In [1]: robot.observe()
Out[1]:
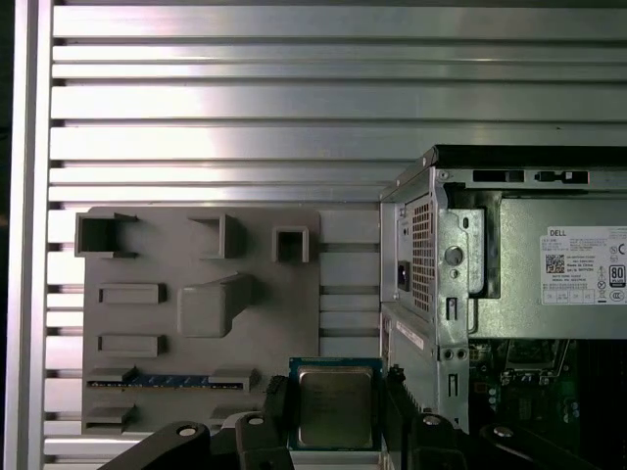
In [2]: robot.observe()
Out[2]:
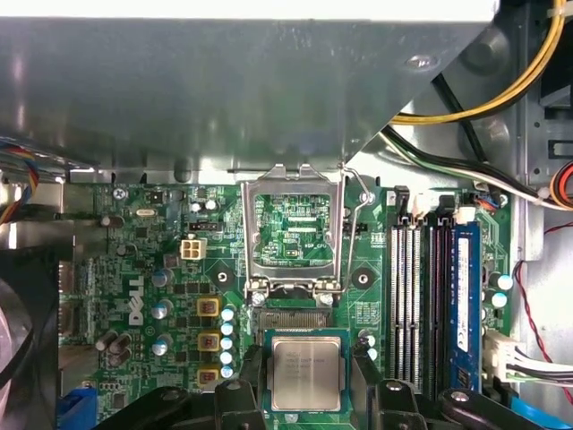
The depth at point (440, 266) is 18.3 centimeters.
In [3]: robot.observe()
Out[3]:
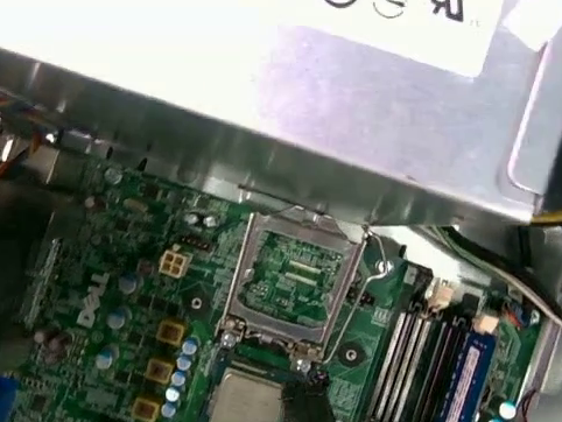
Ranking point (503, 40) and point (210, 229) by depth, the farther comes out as point (210, 229).
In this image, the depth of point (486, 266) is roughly 21.0 centimeters.
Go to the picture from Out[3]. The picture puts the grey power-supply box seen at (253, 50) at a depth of 7.4 centimeters.
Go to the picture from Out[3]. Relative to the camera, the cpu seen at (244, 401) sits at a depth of 20.5 centimeters.
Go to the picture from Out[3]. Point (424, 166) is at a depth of 7.3 centimeters.
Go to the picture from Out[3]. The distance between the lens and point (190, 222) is 20.5 centimeters.
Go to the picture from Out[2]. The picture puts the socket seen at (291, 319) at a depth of 18.6 centimeters.
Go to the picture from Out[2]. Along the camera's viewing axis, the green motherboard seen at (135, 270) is 19.0 centimeters out.
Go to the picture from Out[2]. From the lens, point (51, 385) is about 13.8 centimeters away.
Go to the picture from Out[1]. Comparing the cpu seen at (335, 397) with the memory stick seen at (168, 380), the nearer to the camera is the cpu.
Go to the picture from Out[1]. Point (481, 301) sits 20.7 centimeters from the camera.
